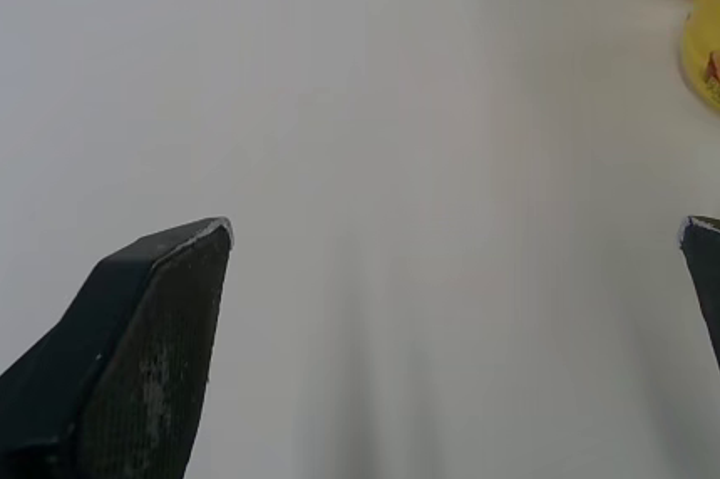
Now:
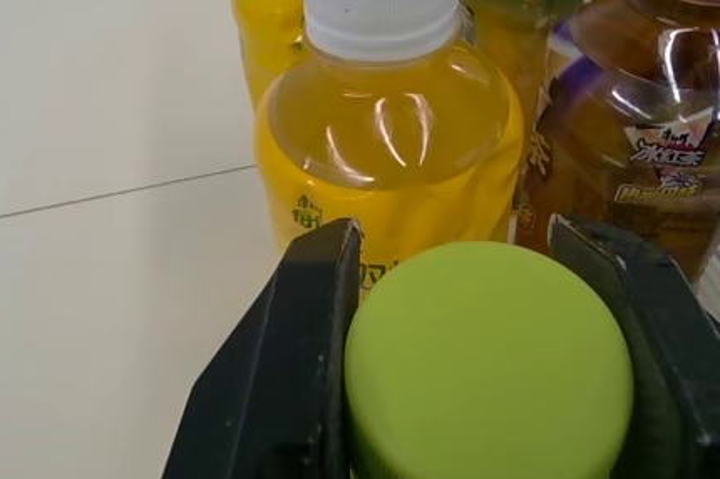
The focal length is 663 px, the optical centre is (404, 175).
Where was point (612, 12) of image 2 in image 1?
out of view
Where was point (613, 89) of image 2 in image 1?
out of view
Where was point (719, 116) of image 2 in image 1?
out of view
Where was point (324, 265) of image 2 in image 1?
on the gripper
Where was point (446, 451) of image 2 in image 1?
out of view
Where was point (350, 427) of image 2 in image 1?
on the gripper
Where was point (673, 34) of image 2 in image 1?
out of view
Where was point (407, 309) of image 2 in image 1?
out of view
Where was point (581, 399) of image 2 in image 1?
out of view
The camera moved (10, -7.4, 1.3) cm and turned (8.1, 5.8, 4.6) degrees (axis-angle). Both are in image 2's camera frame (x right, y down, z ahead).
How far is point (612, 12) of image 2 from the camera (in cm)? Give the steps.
Same point in image 1: out of view, so can't triangulate
Estimated depth ≈ 15.6 cm
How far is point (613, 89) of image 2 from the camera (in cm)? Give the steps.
Same point in image 1: out of view, so can't triangulate
Estimated depth ≈ 15.0 cm
